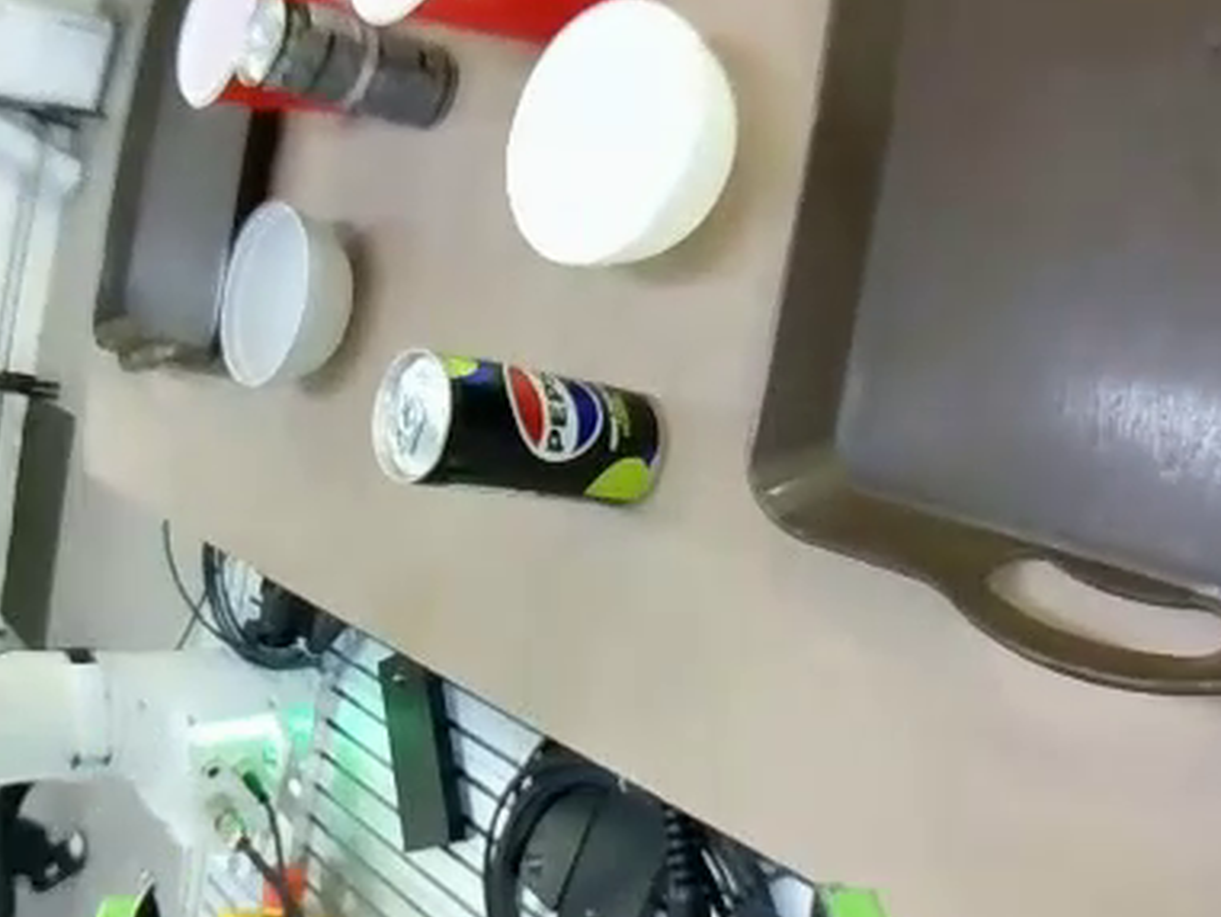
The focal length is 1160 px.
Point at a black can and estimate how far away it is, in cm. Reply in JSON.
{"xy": [459, 418], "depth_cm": 42.3}
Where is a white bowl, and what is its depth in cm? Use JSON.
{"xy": [629, 120], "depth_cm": 45.5}
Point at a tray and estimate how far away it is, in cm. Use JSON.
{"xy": [1129, 322], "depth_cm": 32.1}
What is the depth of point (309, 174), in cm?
74.5
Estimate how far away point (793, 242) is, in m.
0.396
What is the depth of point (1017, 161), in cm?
35.0
